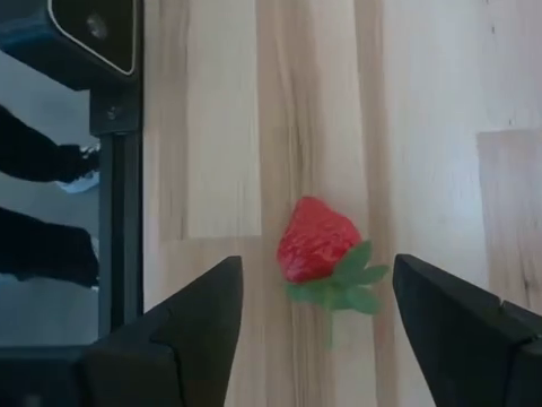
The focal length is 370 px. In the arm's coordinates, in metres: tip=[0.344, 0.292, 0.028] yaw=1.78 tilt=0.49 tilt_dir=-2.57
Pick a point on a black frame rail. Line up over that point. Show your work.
Black frame rail: at (116, 204)
Where the gripper would land: (323, 266)
Error right in the picture ≈ -0.095 m
Error up in the picture ≈ 0.024 m
Picture right, in the arm's axes = (cos(yaw), sin(yaw)) = (cos(1.78), sin(1.78)) = (-0.208, 0.978)
Picture up, in the arm's axes = (-sin(yaw), cos(yaw)) = (-0.978, -0.208)
Move = error right × picture right + error up × picture up = -0.095 × (-0.208, 0.978) + 0.024 × (-0.978, -0.208) = (-0.004, -0.098) m
Target = tip + move = (0.344, 0.292) + (-0.004, -0.098) = (0.340, 0.194) m
Distance to move = √((-0.004)² + (-0.098)²) = 0.098 m
Already lined up (within 0.02 m)? 0.098 ≥ 0.02, so no
